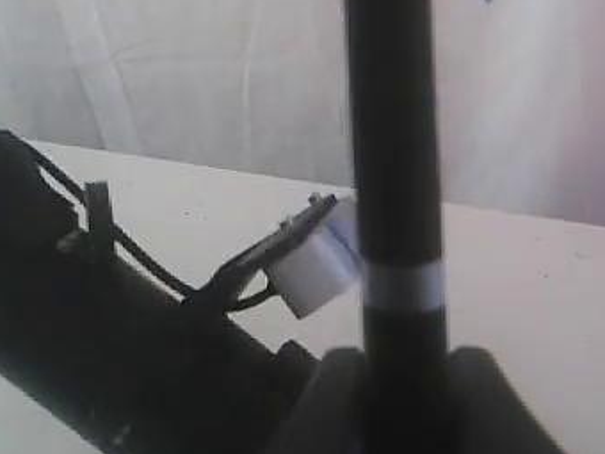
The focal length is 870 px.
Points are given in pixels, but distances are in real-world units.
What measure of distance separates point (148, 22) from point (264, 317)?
45.2cm

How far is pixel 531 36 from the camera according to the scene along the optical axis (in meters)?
0.68

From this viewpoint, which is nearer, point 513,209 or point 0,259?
point 0,259

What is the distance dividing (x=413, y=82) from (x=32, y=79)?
1.09 metres

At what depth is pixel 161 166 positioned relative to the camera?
0.87 meters

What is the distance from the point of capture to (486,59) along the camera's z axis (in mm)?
716

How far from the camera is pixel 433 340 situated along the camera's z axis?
97 millimetres

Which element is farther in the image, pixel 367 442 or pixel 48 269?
pixel 48 269

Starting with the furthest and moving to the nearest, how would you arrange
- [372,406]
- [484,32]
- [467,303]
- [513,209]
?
1. [513,209]
2. [484,32]
3. [467,303]
4. [372,406]

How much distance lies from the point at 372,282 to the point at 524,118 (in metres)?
0.65

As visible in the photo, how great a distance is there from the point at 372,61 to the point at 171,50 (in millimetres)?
880

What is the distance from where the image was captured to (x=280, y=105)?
2.925 feet

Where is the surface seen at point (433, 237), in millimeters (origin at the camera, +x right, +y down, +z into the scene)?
(14, 1, 94)

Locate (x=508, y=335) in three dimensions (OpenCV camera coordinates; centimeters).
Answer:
(12.9, 6.8, 54.4)

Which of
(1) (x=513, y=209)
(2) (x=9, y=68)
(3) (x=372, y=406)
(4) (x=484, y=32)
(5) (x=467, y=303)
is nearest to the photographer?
(3) (x=372, y=406)

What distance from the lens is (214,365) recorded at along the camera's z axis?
303 millimetres

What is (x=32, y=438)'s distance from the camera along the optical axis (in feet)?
1.79

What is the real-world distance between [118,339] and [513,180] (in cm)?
51.4

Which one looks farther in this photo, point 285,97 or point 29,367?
point 285,97

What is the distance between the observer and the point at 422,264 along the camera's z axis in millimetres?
94

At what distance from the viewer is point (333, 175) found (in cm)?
89.3

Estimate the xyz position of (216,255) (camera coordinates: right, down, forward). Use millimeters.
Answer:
(-67, 22, 699)

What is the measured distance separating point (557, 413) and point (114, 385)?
273 millimetres
